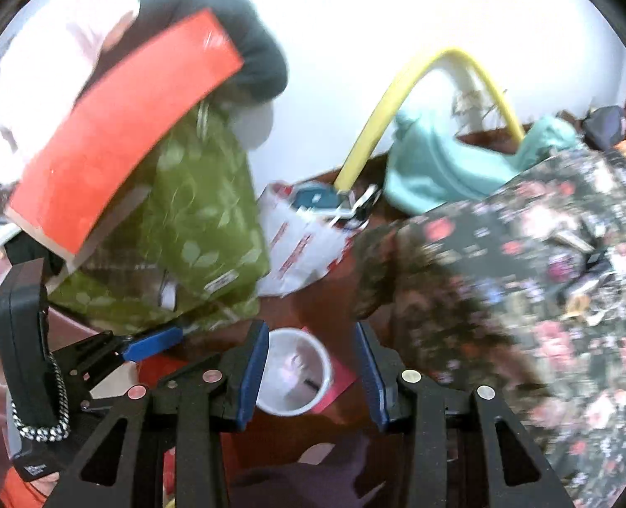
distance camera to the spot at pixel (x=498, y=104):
63.0 cm
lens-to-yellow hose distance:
69.4 cm
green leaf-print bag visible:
yes
